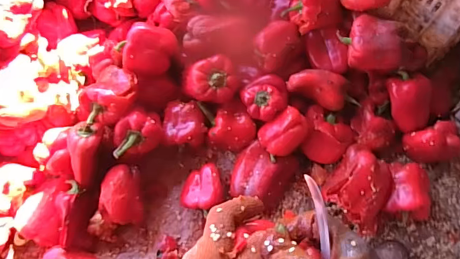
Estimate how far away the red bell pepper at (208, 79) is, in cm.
73.8
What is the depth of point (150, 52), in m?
0.691
